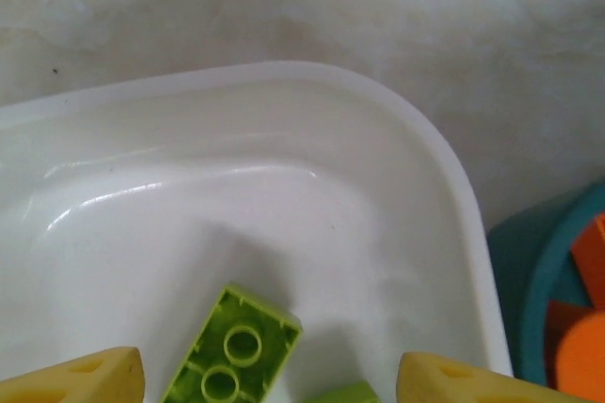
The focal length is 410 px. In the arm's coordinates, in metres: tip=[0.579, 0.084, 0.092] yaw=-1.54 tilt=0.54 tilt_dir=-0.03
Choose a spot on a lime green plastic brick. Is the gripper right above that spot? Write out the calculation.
Lime green plastic brick: at (230, 368)
Where the gripper would land: (266, 331)
Offset right in the picture ≈ -0.012 m
Offset up in the picture ≈ -0.012 m
Picture right, in the arm's axes = (cos(yaw), sin(yaw)) = (cos(-1.54), sin(-1.54)) = (0.031, -1.000)
Picture up, in the arm's axes = (-sin(yaw), cos(yaw)) = (1.000, 0.031)
Move = offset right * picture right + offset up * picture up = -0.012 * (0.031, -1.000) + (-0.012) * (1.000, 0.031) = (-0.012, 0.012) m
Target = tip + move = (0.579, 0.084) + (-0.012, 0.012) = (0.567, 0.096) m
Length of the move = sqrt((-0.012)^2 + 0.012^2) = 0.017 m
Lined up (within 0.02 m)? 0.017 < 0.02, so yes
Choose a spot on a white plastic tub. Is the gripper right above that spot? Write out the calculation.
White plastic tub: at (106, 207)
Where the gripper would land: (266, 331)
Offset right in the picture ≈ -0.063 m
Offset up in the picture ≈ 0.045 m
Picture right, in the arm's axes = (cos(yaw), sin(yaw)) = (cos(-1.54), sin(-1.54)) = (0.031, -1.000)
Picture up, in the arm's axes = (-sin(yaw), cos(yaw)) = (1.000, 0.031)
Move = offset right * picture right + offset up * picture up = -0.063 * (0.031, -1.000) + 0.045 * (1.000, 0.031) = (0.043, 0.064) m
Target = tip + move = (0.579, 0.084) + (0.043, 0.064) = (0.622, 0.148) m
Length of the move = sqrt(0.043^2 + 0.064^2) = 0.077 m
Lined up (within 0.02 m)? 0.077 >= 0.02, so no
